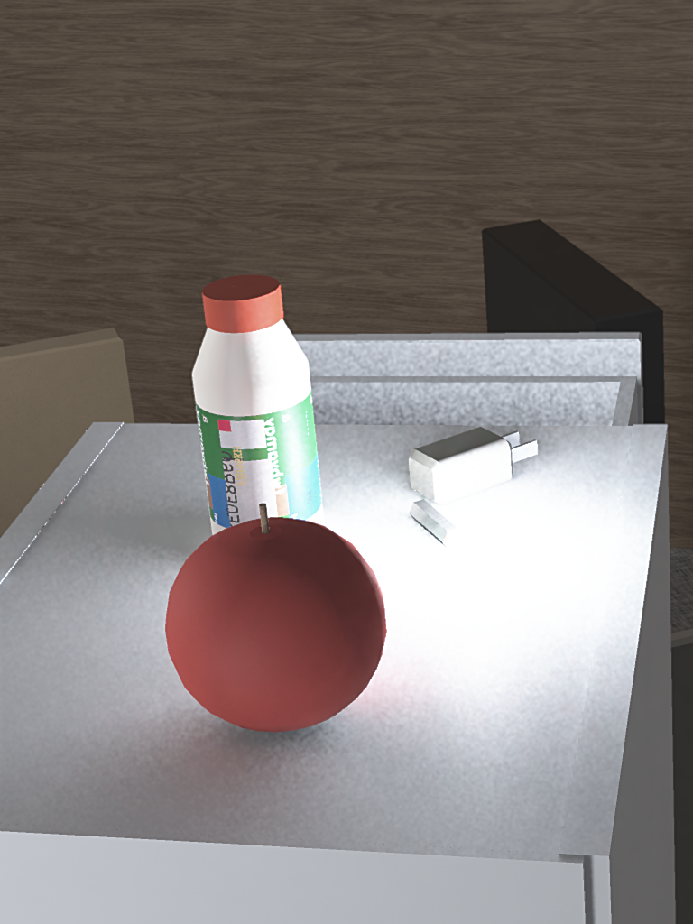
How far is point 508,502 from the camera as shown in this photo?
2.587 feet

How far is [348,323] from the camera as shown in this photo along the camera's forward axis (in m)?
4.08

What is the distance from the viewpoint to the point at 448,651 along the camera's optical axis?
681mm

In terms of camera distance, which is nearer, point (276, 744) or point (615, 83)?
point (276, 744)

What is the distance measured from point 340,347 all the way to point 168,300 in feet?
10.65

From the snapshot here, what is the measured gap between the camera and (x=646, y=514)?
0.77 meters

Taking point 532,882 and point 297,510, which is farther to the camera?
point 297,510

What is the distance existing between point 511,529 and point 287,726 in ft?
0.58

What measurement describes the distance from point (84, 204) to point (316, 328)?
0.59 m

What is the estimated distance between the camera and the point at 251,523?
25.02 inches

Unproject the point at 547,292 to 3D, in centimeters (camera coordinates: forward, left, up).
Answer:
(283.6, -29.9, 25.2)

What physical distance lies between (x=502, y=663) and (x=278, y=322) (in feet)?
0.53

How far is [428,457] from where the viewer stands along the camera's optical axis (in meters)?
0.79

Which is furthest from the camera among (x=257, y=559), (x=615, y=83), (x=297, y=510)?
(x=615, y=83)

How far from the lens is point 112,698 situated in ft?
2.20

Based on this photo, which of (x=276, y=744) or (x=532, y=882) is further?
(x=276, y=744)

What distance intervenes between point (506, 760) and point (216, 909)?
4.10 inches

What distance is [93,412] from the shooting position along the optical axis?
8.897 feet

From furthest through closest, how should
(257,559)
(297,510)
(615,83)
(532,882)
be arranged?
1. (615,83)
2. (297,510)
3. (257,559)
4. (532,882)

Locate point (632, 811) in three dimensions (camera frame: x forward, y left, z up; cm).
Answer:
(65.8, -9.9, -12.1)

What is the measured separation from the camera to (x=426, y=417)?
1025mm

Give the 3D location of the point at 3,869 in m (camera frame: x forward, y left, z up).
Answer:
(0.609, 0.110, -0.130)

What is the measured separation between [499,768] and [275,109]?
3.44 m
